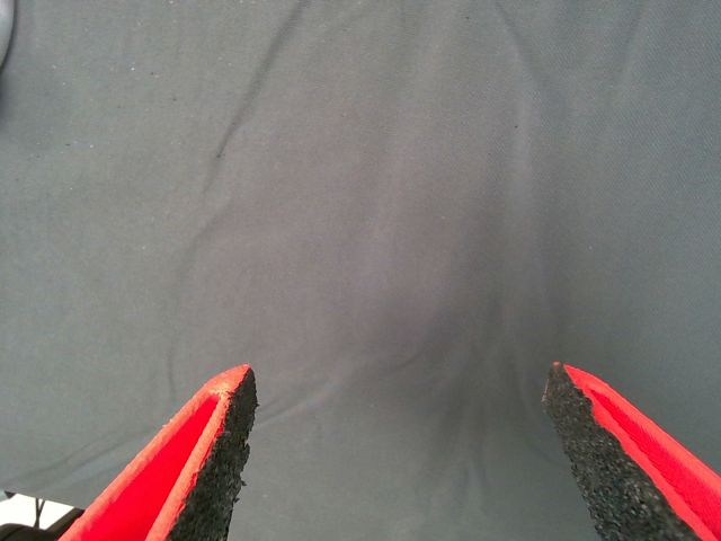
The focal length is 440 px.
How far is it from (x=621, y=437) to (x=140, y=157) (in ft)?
0.689

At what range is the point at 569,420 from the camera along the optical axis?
0.293 feet

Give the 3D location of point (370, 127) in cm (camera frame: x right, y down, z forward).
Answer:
(0.3, -6.7, 19.3)

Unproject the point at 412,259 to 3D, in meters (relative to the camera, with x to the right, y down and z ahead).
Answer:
(0.023, -0.009, 0.205)

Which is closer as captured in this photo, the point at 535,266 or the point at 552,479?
the point at 535,266

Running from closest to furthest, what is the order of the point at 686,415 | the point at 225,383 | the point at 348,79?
1. the point at 225,383
2. the point at 348,79
3. the point at 686,415

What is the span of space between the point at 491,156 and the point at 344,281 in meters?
0.088

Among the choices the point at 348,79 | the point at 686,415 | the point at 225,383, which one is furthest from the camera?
the point at 686,415

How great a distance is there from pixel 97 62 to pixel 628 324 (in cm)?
27.3

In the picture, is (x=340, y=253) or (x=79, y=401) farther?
(x=79, y=401)

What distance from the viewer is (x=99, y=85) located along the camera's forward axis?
0.192 metres

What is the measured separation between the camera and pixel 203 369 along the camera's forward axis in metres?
0.221

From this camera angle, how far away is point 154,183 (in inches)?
7.90

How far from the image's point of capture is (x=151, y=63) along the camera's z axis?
189mm

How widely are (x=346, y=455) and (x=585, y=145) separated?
0.626 ft

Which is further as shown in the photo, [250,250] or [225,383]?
[250,250]

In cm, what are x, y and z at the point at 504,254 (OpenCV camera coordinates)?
(6.6, -1.1, 20.3)

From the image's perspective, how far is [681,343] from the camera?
0.209 meters

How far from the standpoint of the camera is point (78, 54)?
18.9 cm

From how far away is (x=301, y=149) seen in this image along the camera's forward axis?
0.196 meters

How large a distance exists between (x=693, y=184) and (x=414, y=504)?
0.209 m

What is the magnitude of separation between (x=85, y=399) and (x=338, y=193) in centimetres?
17.3

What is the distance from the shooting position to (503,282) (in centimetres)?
20.6
